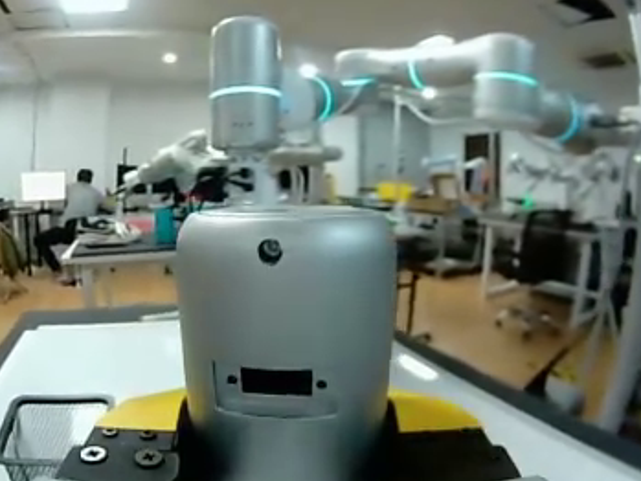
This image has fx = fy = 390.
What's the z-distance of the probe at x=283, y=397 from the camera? 2.8 in
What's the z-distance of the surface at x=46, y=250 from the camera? 135.9 in
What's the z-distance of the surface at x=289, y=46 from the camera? 159.0 in
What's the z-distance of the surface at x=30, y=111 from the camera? 147.0 in
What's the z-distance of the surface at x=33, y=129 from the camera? 149.2 in
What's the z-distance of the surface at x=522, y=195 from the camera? 132.5 in
